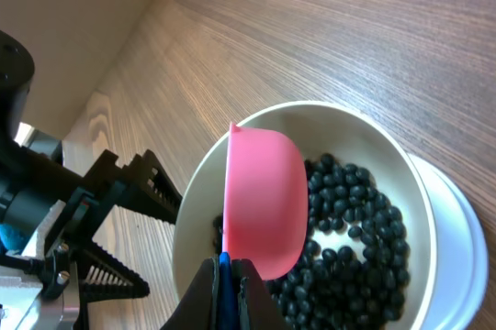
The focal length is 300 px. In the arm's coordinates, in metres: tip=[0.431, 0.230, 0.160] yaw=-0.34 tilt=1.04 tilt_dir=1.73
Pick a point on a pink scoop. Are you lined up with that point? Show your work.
Pink scoop: at (264, 202)
Where the gripper would land if lowered vertically: (352, 286)
Error right in the image ≈ 0.000 m
Error up in the image ≈ 0.029 m
Image right, in the arm's axes = (cos(yaw), sin(yaw)) = (cos(-0.34), sin(-0.34)) = (0.943, -0.333)
Image up, in the arm's axes = (-sin(yaw), cos(yaw)) = (0.333, 0.943)
Move = error right × image right + error up × image up = 0.000 × (0.943, -0.333) + 0.029 × (0.333, 0.943) = (0.010, 0.027) m
Goal = tip + move = (0.431, 0.230) + (0.010, 0.027) = (0.441, 0.257) m
Distance to move = √(0.010² + 0.027²) = 0.029 m
Lined up (within 0.02 m)? 0.029 ≥ 0.02, so no
